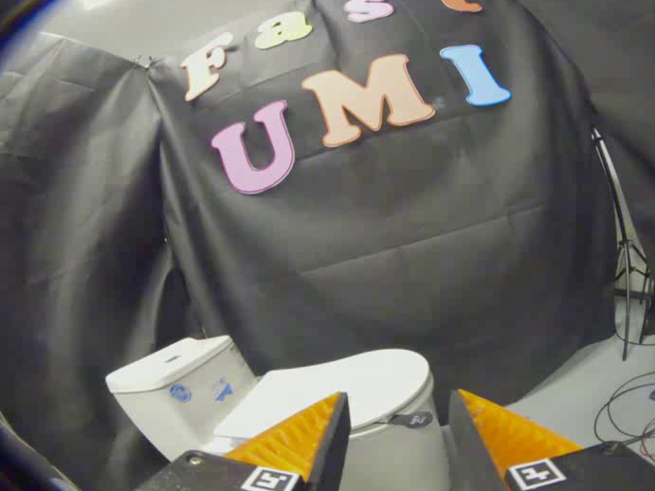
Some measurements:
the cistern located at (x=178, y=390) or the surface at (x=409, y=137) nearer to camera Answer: The cistern located at (x=178, y=390) sits closer.
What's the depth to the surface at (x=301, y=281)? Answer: It's roughly 85.7 centimeters from the lens.
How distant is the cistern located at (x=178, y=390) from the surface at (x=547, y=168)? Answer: ~108.4 centimeters
